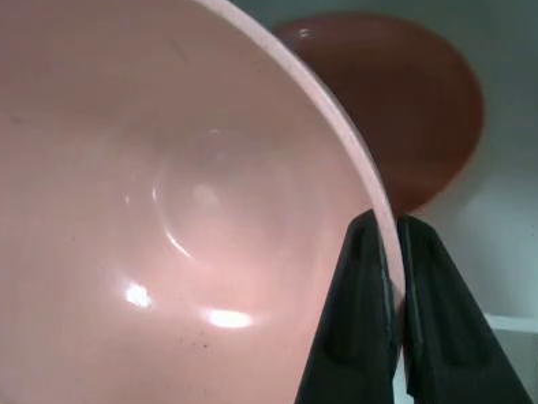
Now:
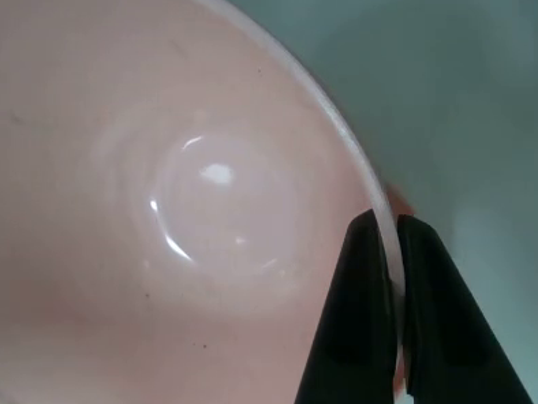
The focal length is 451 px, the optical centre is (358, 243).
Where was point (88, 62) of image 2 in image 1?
out of view
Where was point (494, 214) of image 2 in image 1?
[534, 76]
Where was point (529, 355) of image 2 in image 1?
out of view
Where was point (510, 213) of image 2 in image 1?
out of view
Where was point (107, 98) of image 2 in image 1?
out of view
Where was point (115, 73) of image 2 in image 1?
out of view
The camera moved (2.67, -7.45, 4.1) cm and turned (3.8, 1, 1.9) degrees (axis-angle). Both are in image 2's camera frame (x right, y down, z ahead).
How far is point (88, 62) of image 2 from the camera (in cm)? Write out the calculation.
In image 1: out of view, so can't triangulate
Estimated depth: about 13.8 cm
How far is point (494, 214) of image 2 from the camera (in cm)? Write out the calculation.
In image 1: (534, 76)
Lens distortion: small
Corrected for the turn = (534, 76) rotated by (-3.8, -1, -1.9) degrees = (516, 105)
Parallax in y = 105 - 214 = -109 px
Pixels from centre = 105 - 243 = -138 px
Depth = (focal length * move down - pixels from centre * move ahead) / parallax = (451 * (-7.45) - (-138) * 4.1) / (-109) = (-3359.95 - (-565.8)) / (-109) = -2794.15 / (-109) = 25.6 cm
